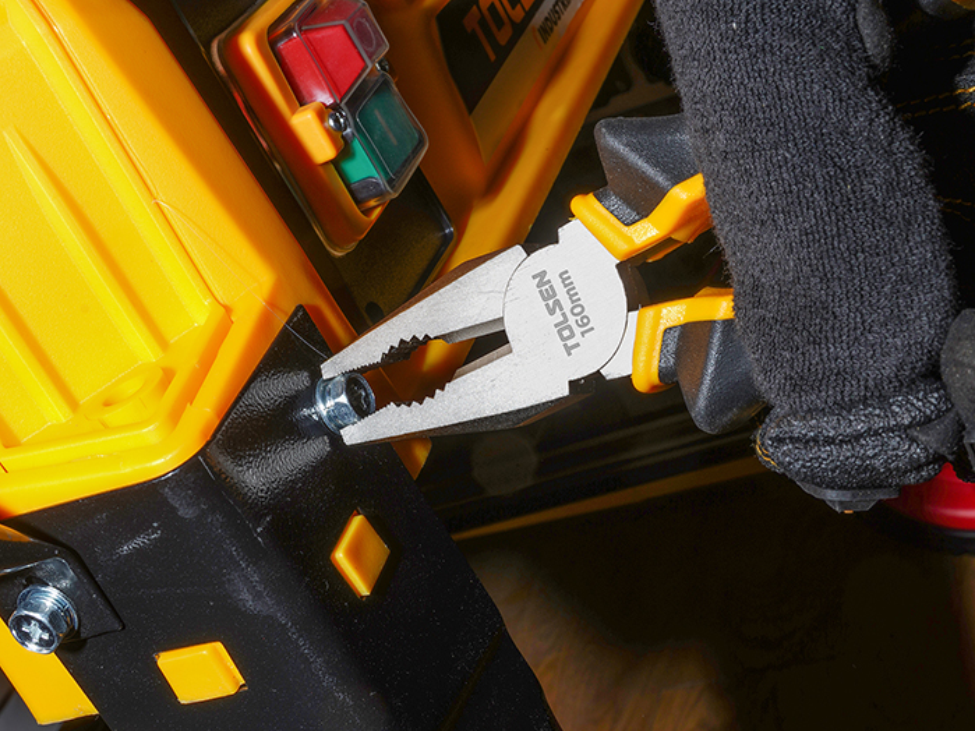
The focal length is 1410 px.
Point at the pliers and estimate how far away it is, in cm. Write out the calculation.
Pixel: (565, 309)
Opposite edges: (327, 421), (707, 229)
Apparent size = sqrt((707 - 327)^2 + (421 - 229)^2) = 426 px
Actual size ≈ 9.1 cm
Distance = focal length * actual size / apparent size = 1410 * 9.1 / 426 = 30.1 cm
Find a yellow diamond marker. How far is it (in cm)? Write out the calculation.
Pixel: (200, 673)
Opposite edges: (159, 666), (243, 680)
Apparent size = sqrt((243 - 159)^2 + (680 - 666)^2) = 85 px
Actual size ≈ 1.8 cm
Distance = focal length * actual size / apparent size = 1410 * 1.8 / 85 = 29.9 cm
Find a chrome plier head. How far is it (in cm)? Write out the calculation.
Pixel: (537, 329)
Opposite edges: (342, 430), (626, 285)
Apparent size = sqrt((626 - 342)^2 + (430 - 285)^2) = 319 px
Actual size ≈ 6.9 cm
Distance = focal length * actual size / apparent size = 1410 * 6.9 / 319 = 30.5 cm
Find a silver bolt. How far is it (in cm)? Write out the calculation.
Pixel: (42, 618)
Opposite edges: (27, 649), (56, 589)
Apparent size = sqrt((56 - 27)^2 + (649 - 589)^2) = 67 px
Actual size ≈ 1.4 cm
Distance = focal length * actual size / apparent size = 1410 * 1.4 / 67 = 29.5 cm
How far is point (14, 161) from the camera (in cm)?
28.0
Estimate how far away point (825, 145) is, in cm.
24.8
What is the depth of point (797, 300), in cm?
25.5
